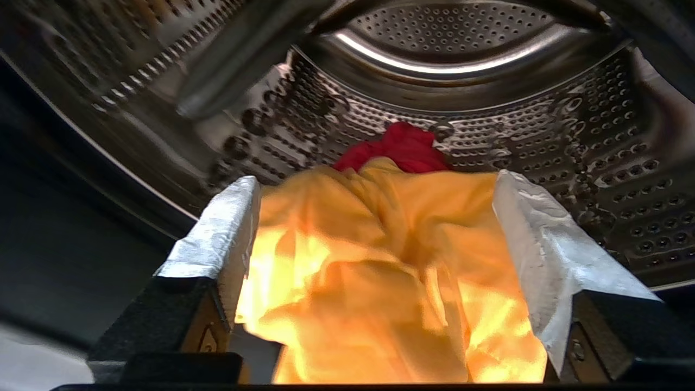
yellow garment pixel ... column 380, row 261
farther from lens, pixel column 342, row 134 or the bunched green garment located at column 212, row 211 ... no bunched green garment in view
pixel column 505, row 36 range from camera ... 49.3 cm
